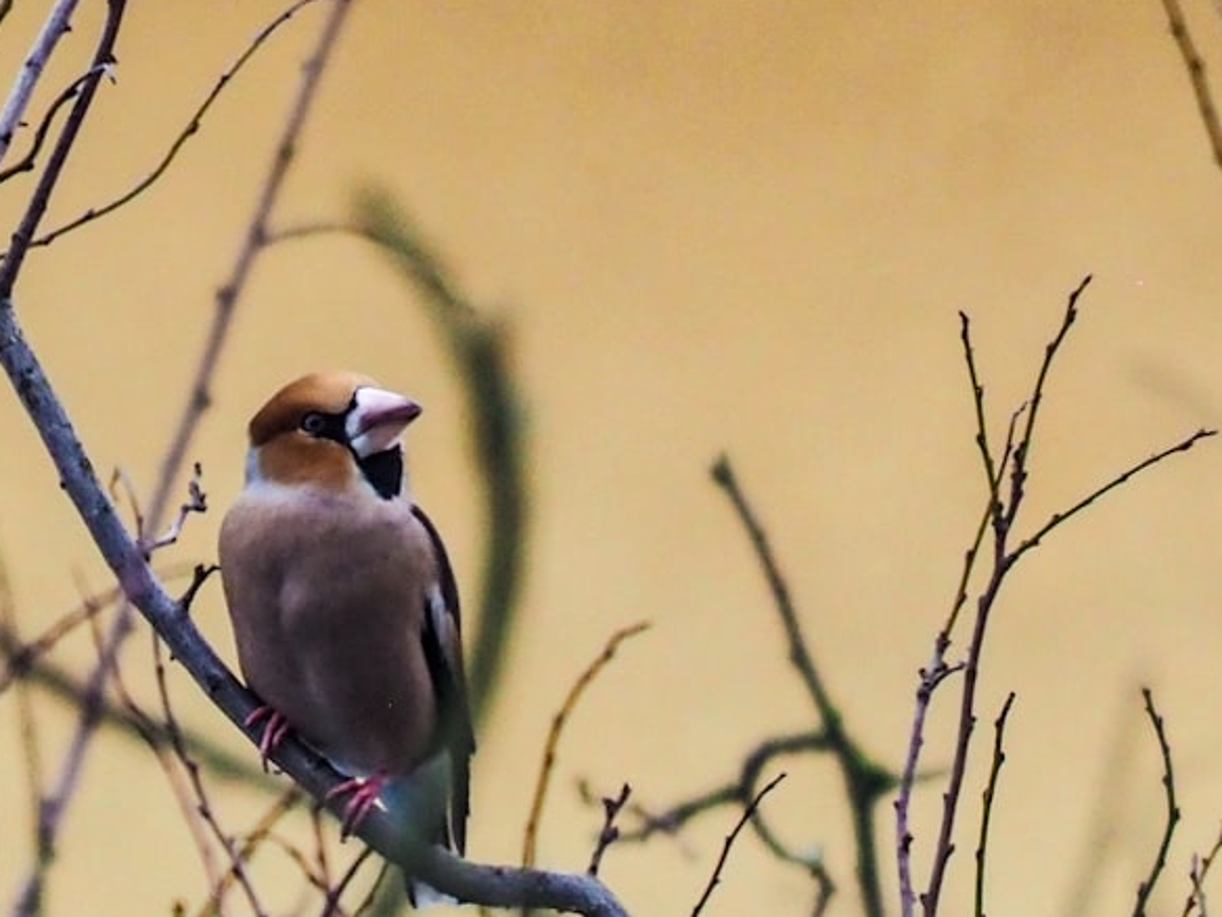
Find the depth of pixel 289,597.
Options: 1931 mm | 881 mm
881 mm
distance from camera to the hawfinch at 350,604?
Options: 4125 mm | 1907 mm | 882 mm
882 mm
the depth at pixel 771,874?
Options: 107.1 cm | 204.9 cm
107.1 cm
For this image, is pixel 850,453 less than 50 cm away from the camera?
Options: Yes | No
No
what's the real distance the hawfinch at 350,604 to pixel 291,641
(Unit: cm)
1.9 cm
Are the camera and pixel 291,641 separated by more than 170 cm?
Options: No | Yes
No
